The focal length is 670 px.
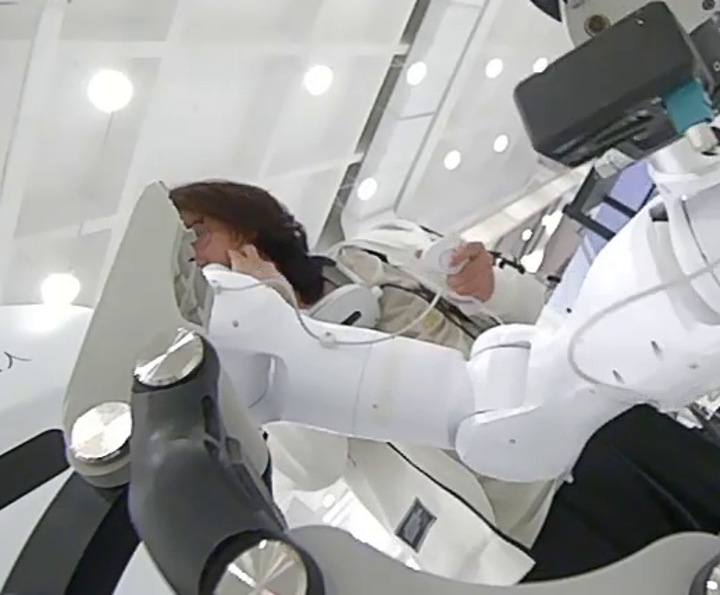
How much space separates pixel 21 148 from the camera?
343.7 centimetres

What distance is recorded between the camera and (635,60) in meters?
0.210

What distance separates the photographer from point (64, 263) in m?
4.144

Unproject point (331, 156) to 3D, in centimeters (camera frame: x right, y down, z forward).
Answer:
(-28.3, -99.9, 499.5)

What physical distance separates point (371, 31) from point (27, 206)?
219.4cm

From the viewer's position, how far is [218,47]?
3802 millimetres

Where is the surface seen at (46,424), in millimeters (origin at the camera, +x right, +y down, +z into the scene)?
(-164, 63, 425)

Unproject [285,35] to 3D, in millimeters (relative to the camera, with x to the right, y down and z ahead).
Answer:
(-523, -1552, 4056)

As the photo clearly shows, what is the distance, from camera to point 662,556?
0.064 meters

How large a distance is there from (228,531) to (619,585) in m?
0.039

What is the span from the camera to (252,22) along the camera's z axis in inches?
151.58

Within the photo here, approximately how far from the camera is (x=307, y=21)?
405.6cm

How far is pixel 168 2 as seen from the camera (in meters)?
3.465

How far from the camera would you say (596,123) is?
0.722 ft

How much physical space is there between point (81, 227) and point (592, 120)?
416.7 centimetres
